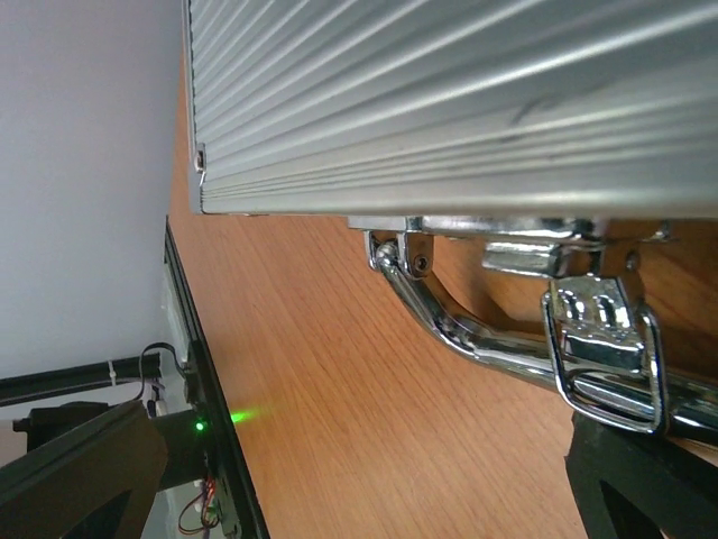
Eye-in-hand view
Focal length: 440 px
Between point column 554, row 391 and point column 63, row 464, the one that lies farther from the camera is point column 554, row 391.
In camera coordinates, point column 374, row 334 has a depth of 168 millimetres.
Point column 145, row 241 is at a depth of 590 millimetres.
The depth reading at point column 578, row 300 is 80 millimetres.
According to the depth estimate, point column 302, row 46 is 76 millimetres from the camera.
